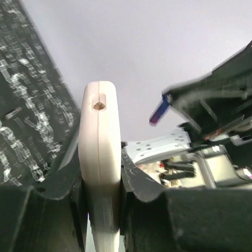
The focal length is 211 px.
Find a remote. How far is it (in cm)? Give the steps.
Location: (100, 149)
Opposite edges: (80, 166), (120, 166)
Size in the image = 120 - 80 = 40 px
Actual size ≈ 1.6 cm
Depth = focal length * actual size / size in the image = 211 * 1.6 / 40 = 8.4 cm
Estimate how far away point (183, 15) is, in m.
0.676
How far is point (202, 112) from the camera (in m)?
0.239
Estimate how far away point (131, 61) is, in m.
0.755
